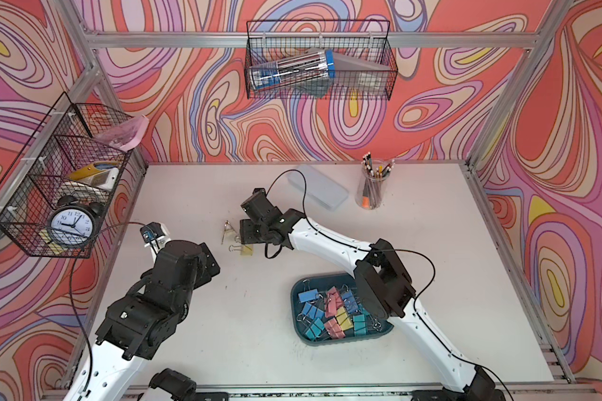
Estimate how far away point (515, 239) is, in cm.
104.5
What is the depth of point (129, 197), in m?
1.184
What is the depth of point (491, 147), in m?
1.166
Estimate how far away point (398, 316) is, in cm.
63.5
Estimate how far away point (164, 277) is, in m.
0.511
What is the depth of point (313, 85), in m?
0.824
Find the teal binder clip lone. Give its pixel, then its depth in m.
(315, 330), 0.841 m
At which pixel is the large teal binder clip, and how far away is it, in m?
(358, 322), 0.857 m
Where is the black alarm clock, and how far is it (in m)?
(72, 224), 0.687 m
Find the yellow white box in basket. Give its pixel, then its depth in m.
(103, 174), 0.759 m
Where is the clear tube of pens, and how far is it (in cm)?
(320, 63), 79.8 cm
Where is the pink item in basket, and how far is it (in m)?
(125, 134), 0.789 m
